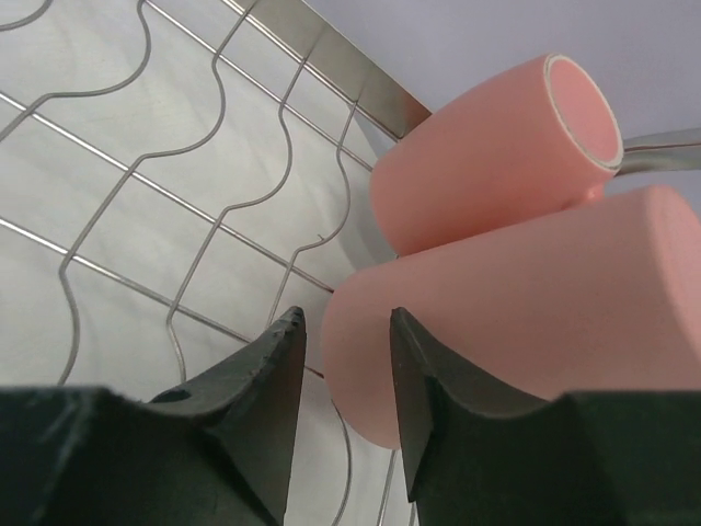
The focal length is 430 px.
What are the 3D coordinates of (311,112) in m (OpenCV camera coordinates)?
(-0.028, -0.106, 0.293)

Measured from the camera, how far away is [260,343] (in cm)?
10.6

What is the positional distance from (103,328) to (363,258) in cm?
15.3

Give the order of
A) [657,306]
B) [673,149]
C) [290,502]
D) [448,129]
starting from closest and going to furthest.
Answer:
1. [657,306]
2. [448,129]
3. [290,502]
4. [673,149]

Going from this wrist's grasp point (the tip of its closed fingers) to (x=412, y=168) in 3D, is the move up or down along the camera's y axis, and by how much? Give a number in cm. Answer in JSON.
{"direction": "up", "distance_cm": 6.3}

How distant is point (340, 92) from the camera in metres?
0.258

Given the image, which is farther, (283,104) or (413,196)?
(283,104)

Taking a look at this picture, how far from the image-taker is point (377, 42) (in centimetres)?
32.0

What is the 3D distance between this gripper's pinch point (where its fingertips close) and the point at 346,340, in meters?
0.026

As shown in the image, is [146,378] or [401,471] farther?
[401,471]

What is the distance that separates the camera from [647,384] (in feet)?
0.341

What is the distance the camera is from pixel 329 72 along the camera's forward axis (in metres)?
0.244

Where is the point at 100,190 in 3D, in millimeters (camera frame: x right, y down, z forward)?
(-119, -36, 200)

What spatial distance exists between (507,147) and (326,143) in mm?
156

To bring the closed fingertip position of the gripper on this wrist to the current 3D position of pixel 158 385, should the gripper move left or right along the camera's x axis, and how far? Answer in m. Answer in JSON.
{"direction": "left", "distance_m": 0.085}

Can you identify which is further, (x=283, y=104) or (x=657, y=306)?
(x=283, y=104)

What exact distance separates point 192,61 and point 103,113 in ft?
0.220

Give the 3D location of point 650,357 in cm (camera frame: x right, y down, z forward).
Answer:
(7.1, 2.2, 10.0)

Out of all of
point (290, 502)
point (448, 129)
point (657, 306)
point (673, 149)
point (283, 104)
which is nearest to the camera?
point (657, 306)

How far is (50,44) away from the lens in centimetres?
20.8

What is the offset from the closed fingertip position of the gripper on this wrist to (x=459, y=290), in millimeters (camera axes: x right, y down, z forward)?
(35, -10, -14)

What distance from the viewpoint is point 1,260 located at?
17.1cm

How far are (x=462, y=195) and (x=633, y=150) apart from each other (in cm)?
13.6

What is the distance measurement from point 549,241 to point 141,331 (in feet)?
0.562

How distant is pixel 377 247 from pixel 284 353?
0.194m

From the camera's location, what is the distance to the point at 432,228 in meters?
0.193

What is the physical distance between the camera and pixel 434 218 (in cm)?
19.0
